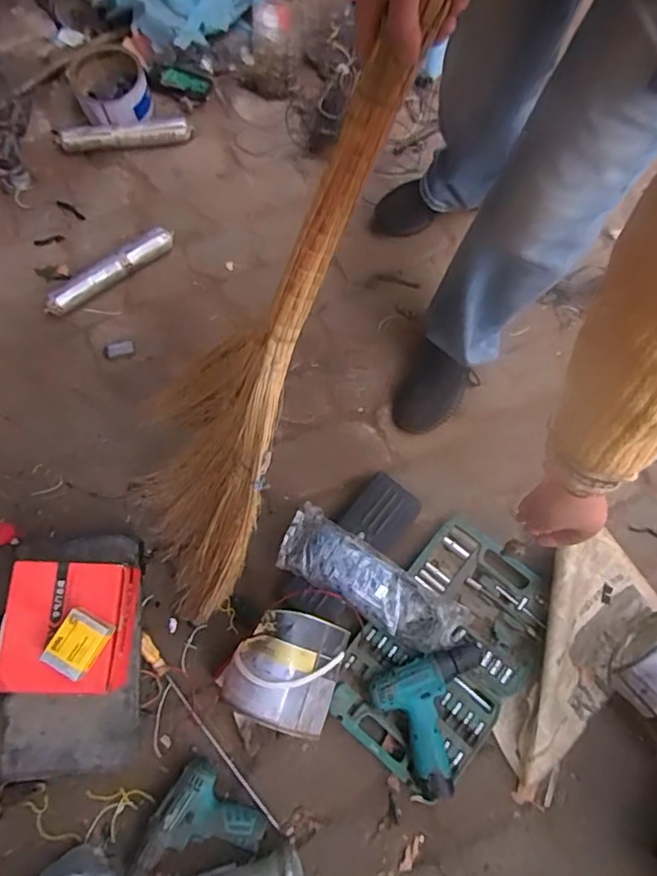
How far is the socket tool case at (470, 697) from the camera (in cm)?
90.6
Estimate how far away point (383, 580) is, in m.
0.887
